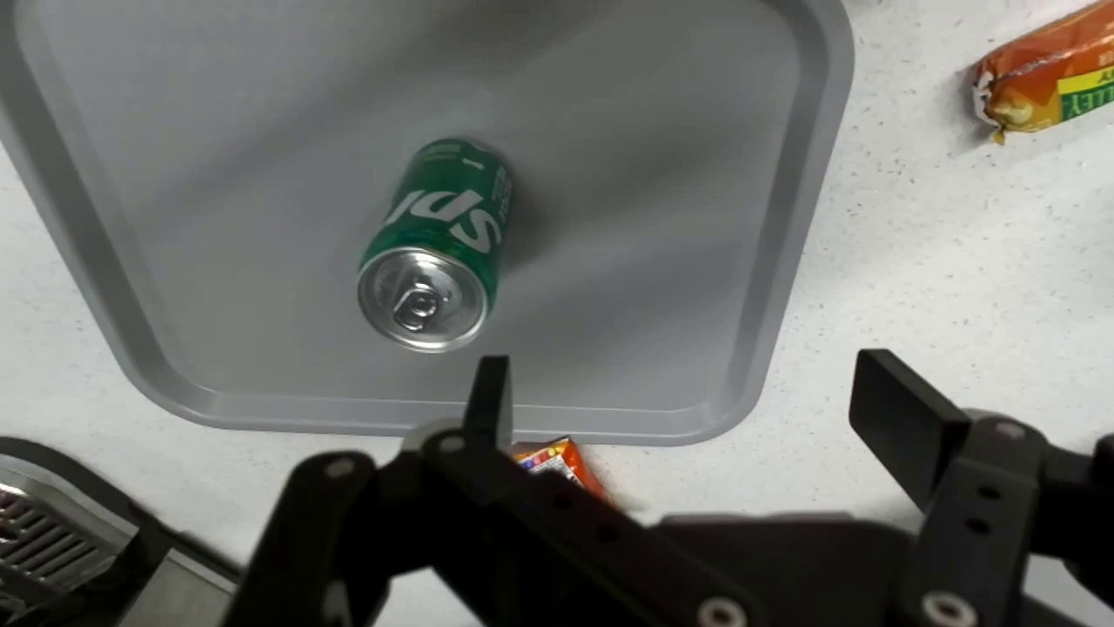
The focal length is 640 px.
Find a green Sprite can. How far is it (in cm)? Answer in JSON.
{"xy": [427, 284], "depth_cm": 25.6}
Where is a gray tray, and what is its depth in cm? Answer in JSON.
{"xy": [218, 120], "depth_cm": 32.5}
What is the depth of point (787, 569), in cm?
8.5
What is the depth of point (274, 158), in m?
0.337
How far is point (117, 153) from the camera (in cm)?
33.8
